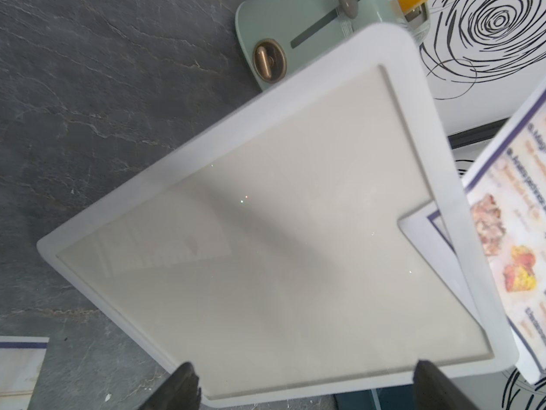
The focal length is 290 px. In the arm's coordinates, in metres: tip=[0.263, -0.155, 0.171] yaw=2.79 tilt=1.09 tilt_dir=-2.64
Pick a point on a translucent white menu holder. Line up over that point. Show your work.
Translucent white menu holder: pixel (248, 259)
Going straight down, the gripper lands at: (127, 325)
Gap right in the picture ≈ 0.011 m
Gap up in the picture ≈ 0.033 m
Picture right, in the arm's axes = (cos(yaw), sin(yaw)) = (cos(2.79), sin(2.79)) = (-0.939, 0.344)
Picture up, in the arm's axes = (-sin(yaw), cos(yaw)) = (-0.344, -0.939)
Move = gap right × picture right + gap up × picture up = 0.011 × (-0.939, 0.344) + 0.033 × (-0.344, -0.939) = (-0.022, -0.027) m
Target = tip + move = (0.263, -0.155) + (-0.022, -0.027) = (0.241, -0.182) m
Length of the move = √((-0.022)² + (-0.027)²) = 0.035 m
Already lined up (within 0.02 m)? 0.035 ≥ 0.02, so no
